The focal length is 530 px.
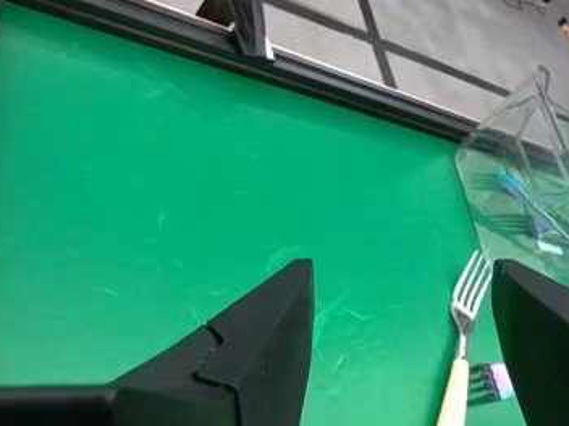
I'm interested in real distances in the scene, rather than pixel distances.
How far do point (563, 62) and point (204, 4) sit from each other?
3.69 m

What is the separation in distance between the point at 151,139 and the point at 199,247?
0.222 ft

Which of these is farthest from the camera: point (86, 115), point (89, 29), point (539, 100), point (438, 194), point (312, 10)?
point (312, 10)

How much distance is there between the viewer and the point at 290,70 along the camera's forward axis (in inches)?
14.66

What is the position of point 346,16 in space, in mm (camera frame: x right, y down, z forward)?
(258, -808, 2104)

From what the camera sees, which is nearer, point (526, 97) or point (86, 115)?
point (86, 115)

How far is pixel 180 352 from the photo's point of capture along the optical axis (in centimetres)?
7.0

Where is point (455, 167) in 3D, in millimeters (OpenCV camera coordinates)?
(152, -41, 449)

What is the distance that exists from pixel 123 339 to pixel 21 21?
178mm

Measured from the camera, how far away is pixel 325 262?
0.32 meters

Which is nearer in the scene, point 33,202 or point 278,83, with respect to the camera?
point 33,202

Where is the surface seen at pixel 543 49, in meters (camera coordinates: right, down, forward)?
(1.752, -1.111, 3.289)

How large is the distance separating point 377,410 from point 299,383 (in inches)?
8.59

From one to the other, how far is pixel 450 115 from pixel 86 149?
0.32 meters

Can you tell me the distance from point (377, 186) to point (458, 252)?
84 millimetres

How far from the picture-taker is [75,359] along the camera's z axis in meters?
0.23

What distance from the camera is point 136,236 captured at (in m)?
0.27

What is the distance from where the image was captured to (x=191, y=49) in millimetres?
340

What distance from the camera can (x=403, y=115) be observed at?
1.421 feet

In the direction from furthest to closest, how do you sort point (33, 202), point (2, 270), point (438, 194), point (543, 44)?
1. point (543, 44)
2. point (438, 194)
3. point (33, 202)
4. point (2, 270)

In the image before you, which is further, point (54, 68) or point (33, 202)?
point (54, 68)

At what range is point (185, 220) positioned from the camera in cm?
28.4

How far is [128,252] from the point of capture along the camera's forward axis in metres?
0.26
